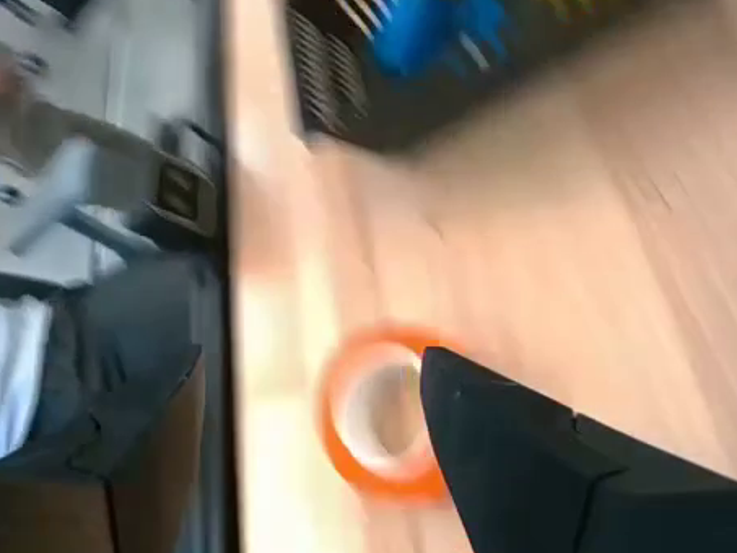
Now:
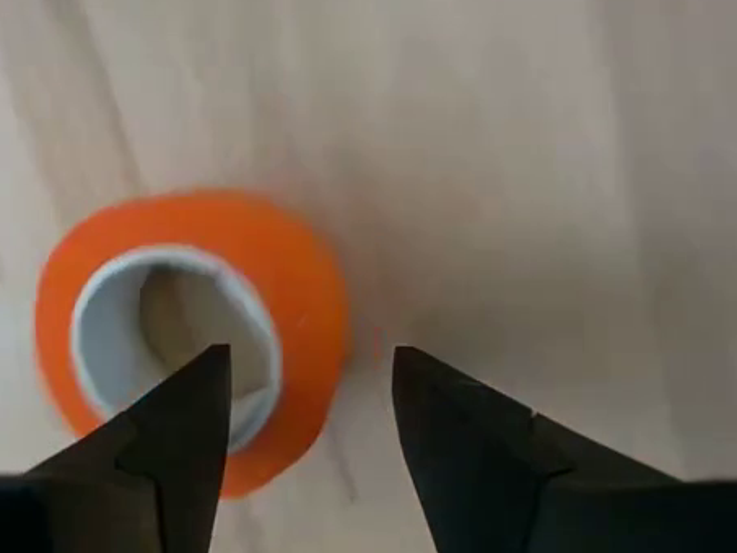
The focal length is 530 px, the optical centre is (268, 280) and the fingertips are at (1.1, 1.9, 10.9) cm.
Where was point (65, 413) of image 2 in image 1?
[328, 455]
